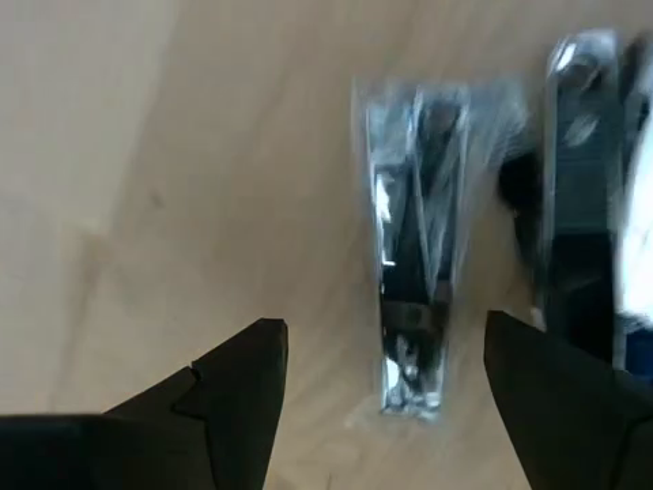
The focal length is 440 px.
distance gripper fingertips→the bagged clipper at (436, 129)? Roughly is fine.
I'd put it at 0.05 metres.
